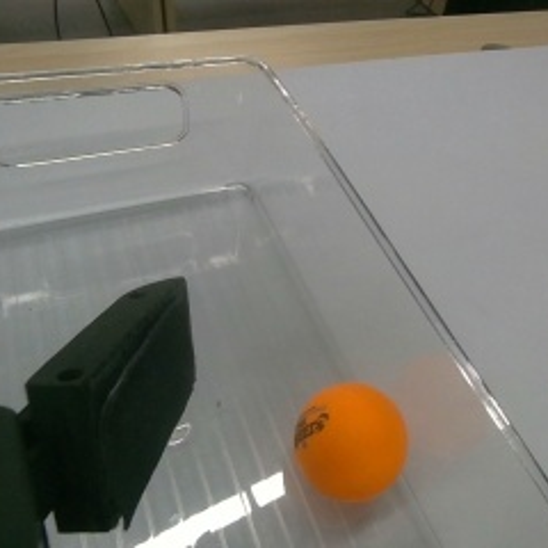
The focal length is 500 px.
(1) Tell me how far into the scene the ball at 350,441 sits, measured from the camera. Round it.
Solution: Around 16 cm.
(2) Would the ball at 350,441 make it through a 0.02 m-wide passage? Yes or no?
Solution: no
